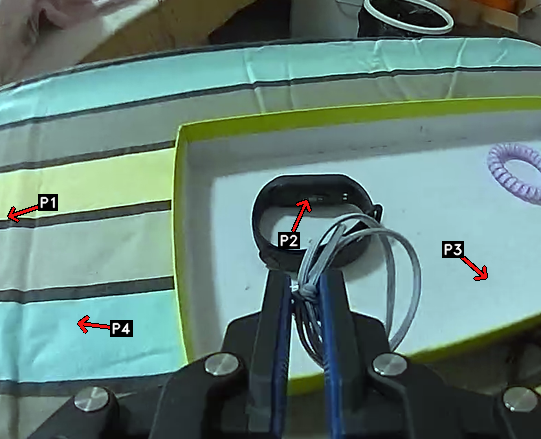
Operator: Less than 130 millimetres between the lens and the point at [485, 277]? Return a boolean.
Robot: false
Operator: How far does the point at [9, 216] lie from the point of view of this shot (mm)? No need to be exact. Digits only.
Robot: 230
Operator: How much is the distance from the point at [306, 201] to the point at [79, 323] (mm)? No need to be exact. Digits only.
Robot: 136
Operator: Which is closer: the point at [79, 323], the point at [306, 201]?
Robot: point at [79, 323]
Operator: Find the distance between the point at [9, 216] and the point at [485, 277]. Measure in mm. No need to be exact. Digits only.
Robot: 283
